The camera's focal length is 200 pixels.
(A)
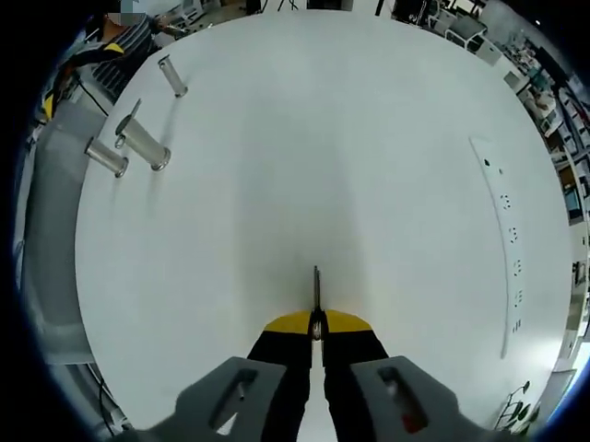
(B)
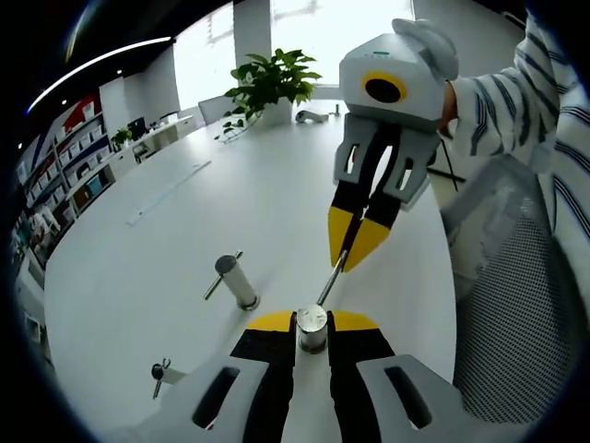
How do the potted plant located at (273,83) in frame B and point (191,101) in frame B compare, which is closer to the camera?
the potted plant located at (273,83) in frame B

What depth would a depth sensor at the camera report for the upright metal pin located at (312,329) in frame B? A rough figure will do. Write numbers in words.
one hundred eleven millimetres

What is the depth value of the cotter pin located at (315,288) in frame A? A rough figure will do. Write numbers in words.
one hundred twenty-six millimetres

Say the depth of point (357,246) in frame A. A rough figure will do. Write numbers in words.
one hundred thirty-two millimetres

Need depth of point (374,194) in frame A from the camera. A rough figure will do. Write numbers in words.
one hundred forty-one millimetres

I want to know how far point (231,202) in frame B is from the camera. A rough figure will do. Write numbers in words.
three hundred twenty-six millimetres

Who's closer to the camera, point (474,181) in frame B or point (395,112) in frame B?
point (395,112) in frame B

